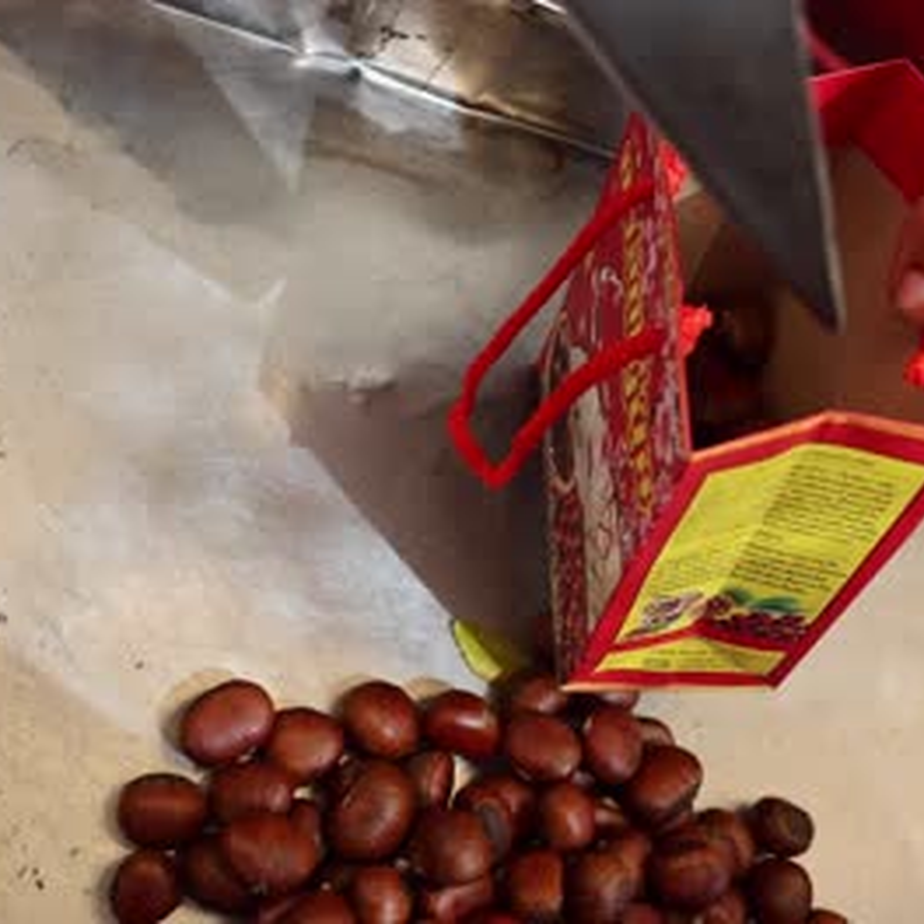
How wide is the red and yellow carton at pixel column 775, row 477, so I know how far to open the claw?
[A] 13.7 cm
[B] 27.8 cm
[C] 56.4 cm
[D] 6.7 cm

[A]

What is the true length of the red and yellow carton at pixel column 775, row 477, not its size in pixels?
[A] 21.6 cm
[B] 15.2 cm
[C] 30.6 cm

[A]

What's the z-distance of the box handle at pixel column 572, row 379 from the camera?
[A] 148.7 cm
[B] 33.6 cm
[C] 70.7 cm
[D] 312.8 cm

[C]

